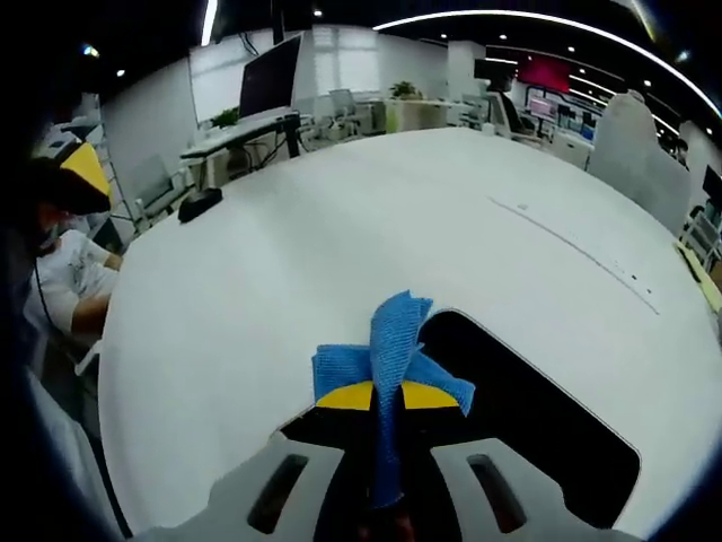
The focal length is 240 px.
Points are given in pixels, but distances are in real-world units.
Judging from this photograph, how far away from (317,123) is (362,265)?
4.409 meters

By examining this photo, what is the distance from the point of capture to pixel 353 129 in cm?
348.3

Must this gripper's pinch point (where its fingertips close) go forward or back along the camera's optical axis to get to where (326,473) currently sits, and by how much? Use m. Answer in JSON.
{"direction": "back", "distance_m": 0.083}

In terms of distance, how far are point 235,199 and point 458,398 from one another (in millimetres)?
439

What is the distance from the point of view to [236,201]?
35.0 centimetres

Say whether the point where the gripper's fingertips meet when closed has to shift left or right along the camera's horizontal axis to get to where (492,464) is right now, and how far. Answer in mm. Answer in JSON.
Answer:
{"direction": "right", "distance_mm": 21}

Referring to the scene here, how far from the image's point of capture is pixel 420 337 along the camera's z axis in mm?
150

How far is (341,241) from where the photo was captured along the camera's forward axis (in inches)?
9.37

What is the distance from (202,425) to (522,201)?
44.7cm

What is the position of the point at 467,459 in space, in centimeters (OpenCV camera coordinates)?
(2.6, 5.2, 4.9)

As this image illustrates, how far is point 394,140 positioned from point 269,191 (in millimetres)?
378

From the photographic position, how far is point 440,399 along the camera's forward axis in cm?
8.3

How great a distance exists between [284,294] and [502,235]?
0.757 feet

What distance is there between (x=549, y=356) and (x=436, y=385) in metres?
0.097

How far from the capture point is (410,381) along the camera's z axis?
10.9 centimetres

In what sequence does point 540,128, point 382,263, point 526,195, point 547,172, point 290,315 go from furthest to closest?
1. point 540,128
2. point 547,172
3. point 526,195
4. point 382,263
5. point 290,315

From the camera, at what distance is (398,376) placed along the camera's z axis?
107mm

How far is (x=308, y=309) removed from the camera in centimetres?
17.8

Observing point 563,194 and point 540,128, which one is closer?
point 563,194

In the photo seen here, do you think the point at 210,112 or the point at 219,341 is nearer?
the point at 219,341

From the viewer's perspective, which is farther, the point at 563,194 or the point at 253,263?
the point at 563,194

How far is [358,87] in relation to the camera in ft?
11.955

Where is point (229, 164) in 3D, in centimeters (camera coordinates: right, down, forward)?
(-197.7, -152.3, 250.4)

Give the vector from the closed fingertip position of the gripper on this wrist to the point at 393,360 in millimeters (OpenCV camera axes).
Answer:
(-3, -14, -16)

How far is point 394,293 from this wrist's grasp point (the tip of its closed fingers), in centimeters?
7.1

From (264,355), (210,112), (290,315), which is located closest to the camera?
(264,355)

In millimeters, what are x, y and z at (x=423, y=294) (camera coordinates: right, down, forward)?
(37, 14, 182)
